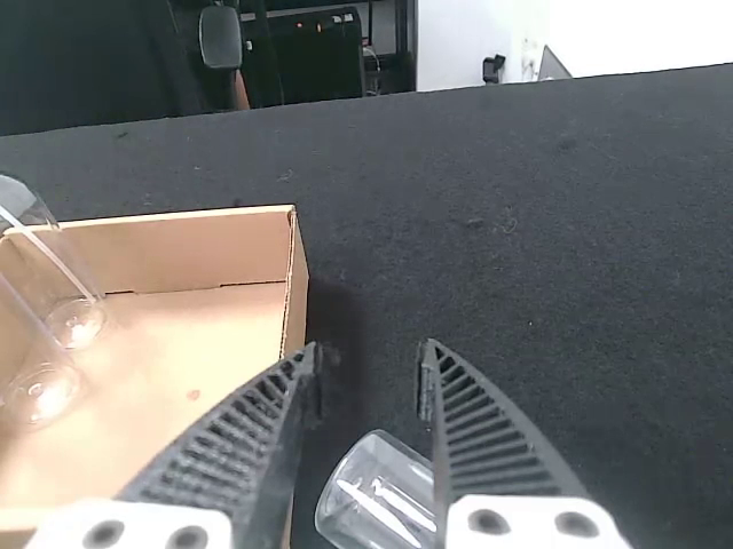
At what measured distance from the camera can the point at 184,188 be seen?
0.369 meters

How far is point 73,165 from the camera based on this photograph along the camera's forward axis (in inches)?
15.94

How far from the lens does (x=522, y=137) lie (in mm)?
371

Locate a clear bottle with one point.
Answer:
(371,503)

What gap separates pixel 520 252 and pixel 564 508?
0.228 meters

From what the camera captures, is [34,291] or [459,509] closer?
[459,509]

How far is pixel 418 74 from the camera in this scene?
178.2 centimetres

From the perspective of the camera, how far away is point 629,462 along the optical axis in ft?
0.675

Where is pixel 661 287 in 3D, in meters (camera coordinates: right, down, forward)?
(0.153, 0.010, 0.264)

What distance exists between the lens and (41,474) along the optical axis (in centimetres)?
22.6

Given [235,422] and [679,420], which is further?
[679,420]

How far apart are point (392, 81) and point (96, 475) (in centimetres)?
182.9

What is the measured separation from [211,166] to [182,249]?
13.2 cm

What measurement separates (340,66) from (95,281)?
1.472m

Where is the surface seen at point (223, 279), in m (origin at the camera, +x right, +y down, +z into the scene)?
(-0.076, 0.006, 0.290)

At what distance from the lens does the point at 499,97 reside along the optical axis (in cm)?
41.2

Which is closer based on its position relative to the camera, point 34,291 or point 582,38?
point 34,291

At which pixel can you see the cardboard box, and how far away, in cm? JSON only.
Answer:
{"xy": [206, 332], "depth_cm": 27.2}

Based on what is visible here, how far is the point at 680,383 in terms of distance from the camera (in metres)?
0.227
